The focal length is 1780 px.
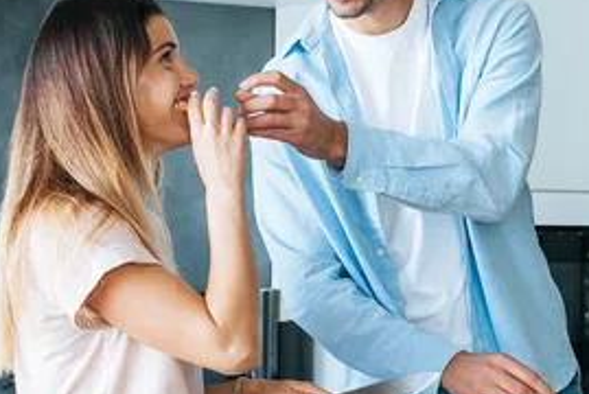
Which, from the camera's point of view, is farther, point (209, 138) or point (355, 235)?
point (355, 235)

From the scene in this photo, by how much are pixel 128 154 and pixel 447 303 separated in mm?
622

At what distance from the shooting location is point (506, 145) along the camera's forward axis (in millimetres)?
2526

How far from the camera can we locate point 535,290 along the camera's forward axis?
2.62 metres

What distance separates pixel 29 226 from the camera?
6.99ft

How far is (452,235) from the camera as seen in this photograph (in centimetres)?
260

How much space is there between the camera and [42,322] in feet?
6.88

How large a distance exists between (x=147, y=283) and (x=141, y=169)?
8.2 inches

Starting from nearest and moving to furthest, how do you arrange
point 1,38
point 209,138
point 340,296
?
point 209,138
point 340,296
point 1,38

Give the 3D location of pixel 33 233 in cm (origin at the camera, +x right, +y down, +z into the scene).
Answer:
(-31, 4, 211)

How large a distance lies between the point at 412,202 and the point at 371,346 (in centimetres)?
22

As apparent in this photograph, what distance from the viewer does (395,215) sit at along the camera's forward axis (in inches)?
103

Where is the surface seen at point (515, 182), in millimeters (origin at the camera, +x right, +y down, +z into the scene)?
(313, -20, 2513)

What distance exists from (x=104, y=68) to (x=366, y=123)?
0.57 metres

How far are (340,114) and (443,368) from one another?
437 mm

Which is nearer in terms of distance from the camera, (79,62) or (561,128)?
(79,62)

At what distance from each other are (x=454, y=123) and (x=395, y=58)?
0.13 meters

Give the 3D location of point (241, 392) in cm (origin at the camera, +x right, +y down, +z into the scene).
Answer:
(-7, 25, 230)

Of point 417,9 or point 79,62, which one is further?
point 417,9

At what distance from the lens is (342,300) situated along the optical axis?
252 cm

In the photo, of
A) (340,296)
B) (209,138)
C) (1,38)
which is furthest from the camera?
(1,38)

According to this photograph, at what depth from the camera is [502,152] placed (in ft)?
8.23

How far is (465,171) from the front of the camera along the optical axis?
7.99 feet
